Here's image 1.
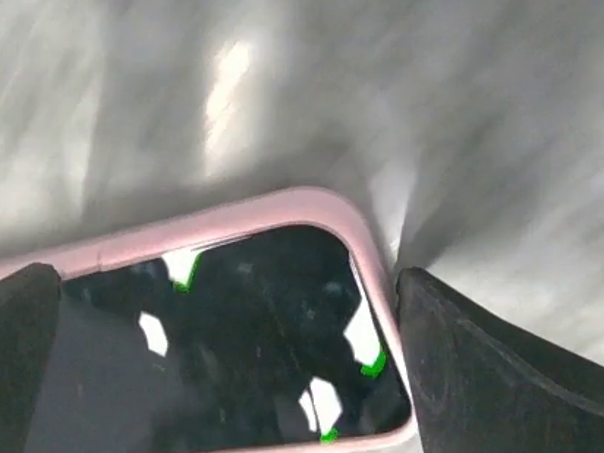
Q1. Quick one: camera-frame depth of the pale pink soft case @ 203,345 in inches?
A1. I'd estimate 6.7 inches.

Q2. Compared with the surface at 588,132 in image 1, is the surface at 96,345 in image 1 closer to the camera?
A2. no

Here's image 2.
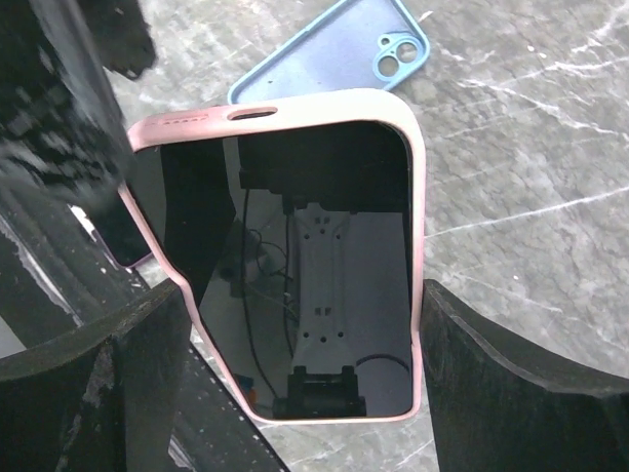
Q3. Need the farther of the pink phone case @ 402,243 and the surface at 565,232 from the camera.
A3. Looks like the surface at 565,232.

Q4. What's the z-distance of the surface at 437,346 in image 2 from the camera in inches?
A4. The depth is 4.7 inches.

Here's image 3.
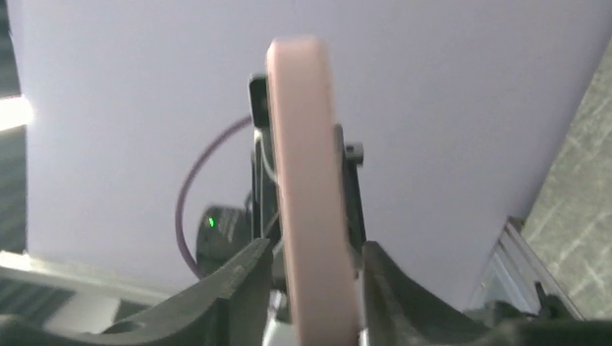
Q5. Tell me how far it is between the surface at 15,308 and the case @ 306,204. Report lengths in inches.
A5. That's roughly 138.0 inches.

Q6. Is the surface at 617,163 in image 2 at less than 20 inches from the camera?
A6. yes

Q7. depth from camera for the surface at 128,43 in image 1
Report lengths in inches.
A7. The surface at 128,43 in image 1 sits about 5.2 inches away.

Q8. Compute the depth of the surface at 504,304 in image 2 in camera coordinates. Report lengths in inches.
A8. Close to 14.1 inches.

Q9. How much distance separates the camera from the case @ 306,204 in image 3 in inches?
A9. 4.0 inches from the camera.

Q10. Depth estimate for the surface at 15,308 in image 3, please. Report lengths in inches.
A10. I'd estimate 113.8 inches.

